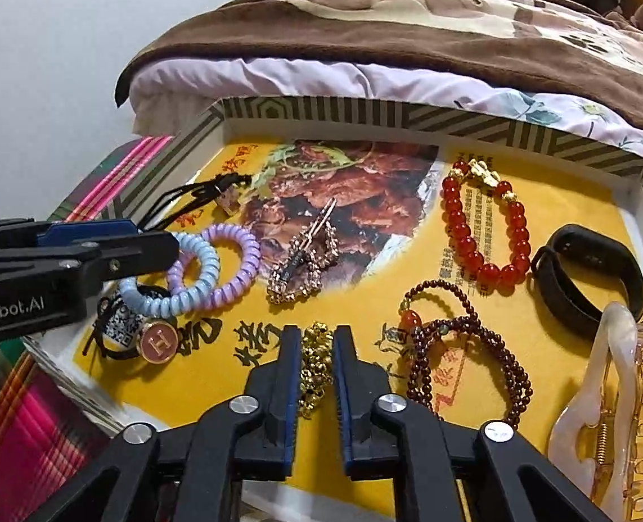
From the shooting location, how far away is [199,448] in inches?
2.45

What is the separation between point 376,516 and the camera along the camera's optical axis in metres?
0.098

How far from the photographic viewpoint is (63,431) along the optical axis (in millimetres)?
128

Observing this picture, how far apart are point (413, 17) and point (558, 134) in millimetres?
649

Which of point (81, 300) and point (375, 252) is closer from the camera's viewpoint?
point (81, 300)

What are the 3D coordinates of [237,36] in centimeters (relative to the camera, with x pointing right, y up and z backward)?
(-16.1, 43.7, -55.7)

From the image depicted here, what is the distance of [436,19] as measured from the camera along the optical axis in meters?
0.616

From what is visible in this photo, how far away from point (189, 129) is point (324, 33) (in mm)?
478

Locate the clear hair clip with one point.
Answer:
(642, 412)

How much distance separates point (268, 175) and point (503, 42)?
580mm

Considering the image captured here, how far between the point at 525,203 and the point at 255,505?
8.08 inches

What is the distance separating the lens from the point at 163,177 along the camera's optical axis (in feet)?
0.711

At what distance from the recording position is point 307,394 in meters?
0.131

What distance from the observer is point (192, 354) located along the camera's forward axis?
0.148 meters

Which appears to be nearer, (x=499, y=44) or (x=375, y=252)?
(x=375, y=252)

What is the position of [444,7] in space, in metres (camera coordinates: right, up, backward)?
(0.313, 0.631, -0.656)

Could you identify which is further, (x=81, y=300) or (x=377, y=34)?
(x=377, y=34)

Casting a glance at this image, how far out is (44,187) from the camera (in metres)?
0.943
